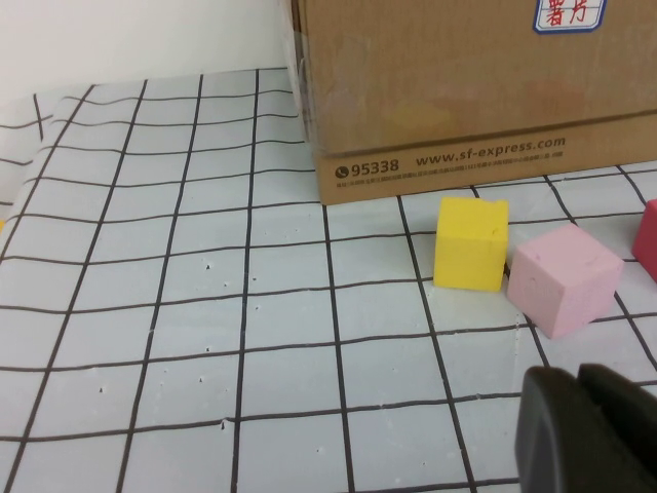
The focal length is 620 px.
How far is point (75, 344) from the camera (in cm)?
32.9
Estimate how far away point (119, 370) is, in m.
0.313
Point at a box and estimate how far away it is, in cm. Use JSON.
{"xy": [423, 95], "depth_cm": 35.5}
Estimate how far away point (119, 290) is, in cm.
35.9
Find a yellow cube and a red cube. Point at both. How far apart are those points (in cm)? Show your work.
Yellow cube: pixel (473, 225), depth ≈ 32.3 cm
Red cube: pixel (644, 251), depth ≈ 34.0 cm
Gap in the image plane ≈ 9.7 cm
Depth gap = 34.0 − 32.3 = 1.7 cm
Straight-line distance = √(gap in the image plane² + depth gap²) = √(9.7² + 1.7²) = 9.8 cm
